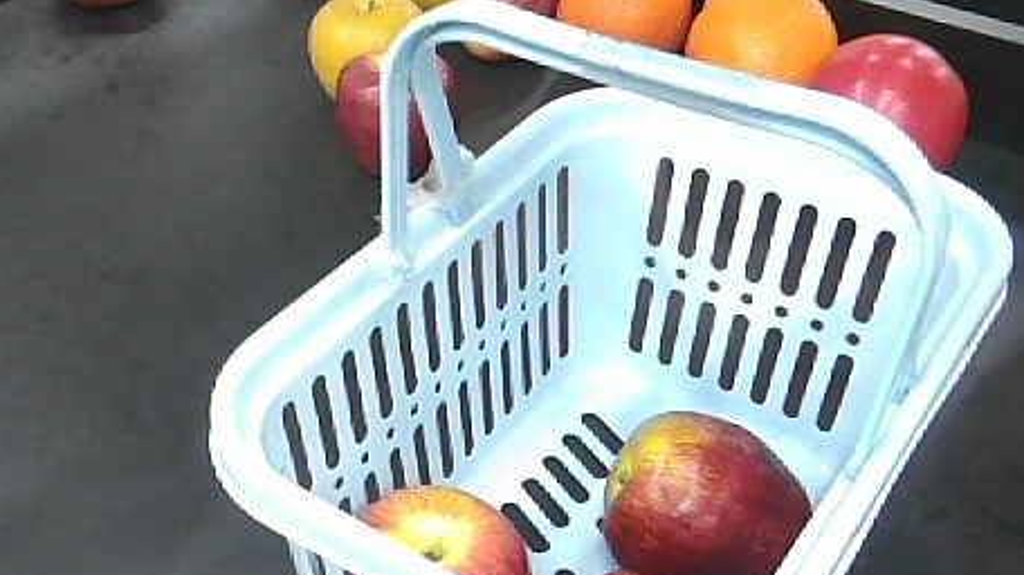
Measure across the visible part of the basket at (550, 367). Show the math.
Actual size ≈ 19.6 cm
Edge pixels: (348, 260), (864, 533)
Apparent size = √((864 − 348)² + (533 − 260)²) = 584 px
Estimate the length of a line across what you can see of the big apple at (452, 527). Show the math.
Actual size ≈ 6.2 cm
Edge pixels: (390, 492), (528, 571)
Apparent size = √((528 − 390)² + (571 − 492)²) = 159 px
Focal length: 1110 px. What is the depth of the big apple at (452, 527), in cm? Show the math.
Distance from the camera = focal length × actual size / apparent size = 1110 × 6.2 / 159 = 43.3 cm
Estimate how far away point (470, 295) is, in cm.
45.6
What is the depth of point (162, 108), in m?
0.781
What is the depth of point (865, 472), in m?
0.337
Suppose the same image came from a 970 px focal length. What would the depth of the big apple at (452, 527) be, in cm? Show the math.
Distance from the camera = focal length × actual size / apparent size = 970 × 6.2 / 159 = 37.8 cm
